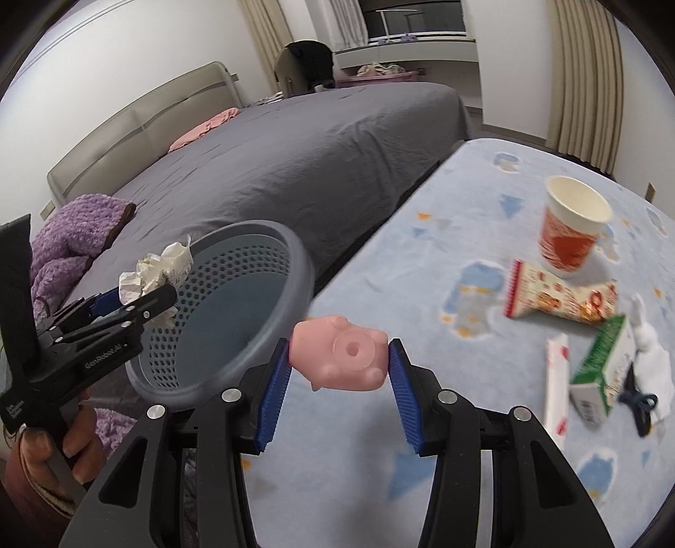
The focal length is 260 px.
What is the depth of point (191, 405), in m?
0.175
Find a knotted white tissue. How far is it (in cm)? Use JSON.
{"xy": [169, 267], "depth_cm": 17.2}
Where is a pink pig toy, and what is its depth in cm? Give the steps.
Pixel: (338, 354)
Edges: (289, 353), (387, 353)
Size in the image = 387 - 289 = 98 px
Physical size ≈ 4.2 cm
Distance = focal length * physical size / size in the image = 260 * 4.2 / 98 = 11.1 cm
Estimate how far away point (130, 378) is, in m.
0.203
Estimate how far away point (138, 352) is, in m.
0.116
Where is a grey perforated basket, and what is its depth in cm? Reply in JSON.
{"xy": [244, 294], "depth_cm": 41.8}
